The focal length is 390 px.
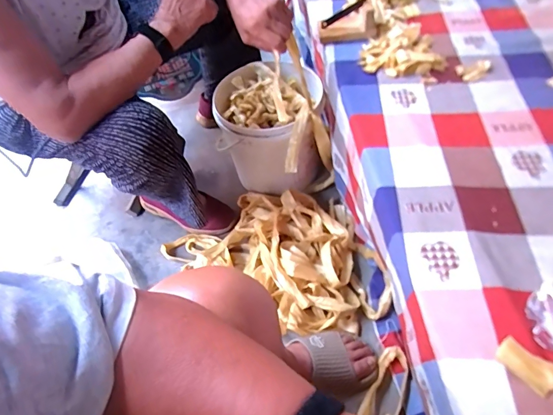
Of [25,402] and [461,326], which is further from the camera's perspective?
[461,326]

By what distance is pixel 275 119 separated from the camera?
0.862m

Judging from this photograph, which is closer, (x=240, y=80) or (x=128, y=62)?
(x=128, y=62)

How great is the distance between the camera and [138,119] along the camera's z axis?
1.882 ft

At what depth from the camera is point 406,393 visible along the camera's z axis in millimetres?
704

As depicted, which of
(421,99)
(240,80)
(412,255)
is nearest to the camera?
(412,255)

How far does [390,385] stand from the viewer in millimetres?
713

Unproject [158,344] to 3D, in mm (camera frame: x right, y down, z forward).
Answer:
(-78, 90, 258)

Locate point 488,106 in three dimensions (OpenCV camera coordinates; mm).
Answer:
(331, -158, 614)

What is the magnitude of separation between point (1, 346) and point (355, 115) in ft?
1.812

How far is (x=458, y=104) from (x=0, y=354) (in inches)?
25.62

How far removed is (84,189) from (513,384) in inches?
42.29

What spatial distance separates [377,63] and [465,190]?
301 millimetres

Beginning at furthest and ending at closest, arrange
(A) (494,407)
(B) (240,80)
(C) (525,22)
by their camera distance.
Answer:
(B) (240,80) → (C) (525,22) → (A) (494,407)

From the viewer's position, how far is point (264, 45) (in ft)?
2.116

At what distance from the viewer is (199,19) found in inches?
24.59

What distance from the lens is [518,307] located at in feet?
1.398

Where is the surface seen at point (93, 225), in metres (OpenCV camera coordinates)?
(-0.490, 0.047, 1.052)

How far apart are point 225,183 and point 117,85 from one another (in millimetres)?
536

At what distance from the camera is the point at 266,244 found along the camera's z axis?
2.794 ft

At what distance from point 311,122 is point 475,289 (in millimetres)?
501

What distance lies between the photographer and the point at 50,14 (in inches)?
24.33

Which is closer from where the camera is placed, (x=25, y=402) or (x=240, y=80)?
(x=25, y=402)
